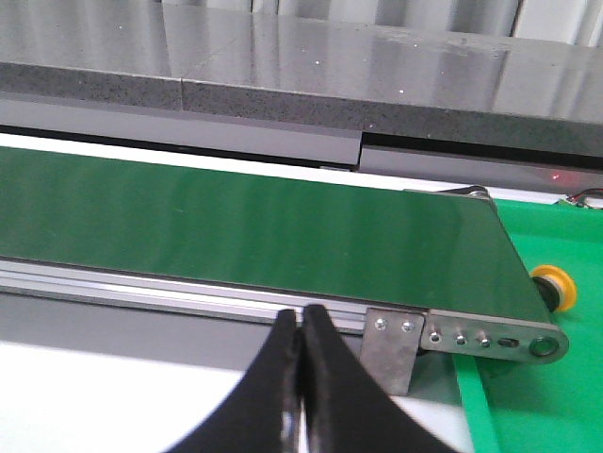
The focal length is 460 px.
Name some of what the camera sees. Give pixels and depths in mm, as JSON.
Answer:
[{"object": "button", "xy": [553, 288], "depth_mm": 358}, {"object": "metal bracket", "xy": [391, 344], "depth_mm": 282}, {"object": "green conveyor belt", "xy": [236, 222], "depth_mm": 336}, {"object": "green tray", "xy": [528, 407], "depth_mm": 298}]

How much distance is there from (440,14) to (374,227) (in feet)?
2.765

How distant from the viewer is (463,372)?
28.6cm

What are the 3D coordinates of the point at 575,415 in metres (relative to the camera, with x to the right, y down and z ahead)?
(0.175, 0.126, 0.295)

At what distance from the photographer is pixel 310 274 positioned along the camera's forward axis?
0.291 meters

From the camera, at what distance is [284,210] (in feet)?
1.166

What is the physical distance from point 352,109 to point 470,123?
0.440 feet

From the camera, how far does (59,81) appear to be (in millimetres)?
549

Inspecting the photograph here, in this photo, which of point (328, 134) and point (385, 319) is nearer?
point (385, 319)

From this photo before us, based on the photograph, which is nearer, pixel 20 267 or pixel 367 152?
pixel 20 267

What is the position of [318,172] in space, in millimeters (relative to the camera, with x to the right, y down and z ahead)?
(26, -54, 580)

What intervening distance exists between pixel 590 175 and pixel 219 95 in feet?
1.490

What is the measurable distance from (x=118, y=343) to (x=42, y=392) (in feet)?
0.170

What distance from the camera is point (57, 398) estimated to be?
282mm

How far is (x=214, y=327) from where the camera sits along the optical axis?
31.8cm

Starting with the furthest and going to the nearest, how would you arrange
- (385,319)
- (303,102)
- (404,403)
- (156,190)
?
(303,102), (156,190), (404,403), (385,319)

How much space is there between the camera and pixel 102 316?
1.093 ft

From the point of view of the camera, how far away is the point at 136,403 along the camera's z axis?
0.284m
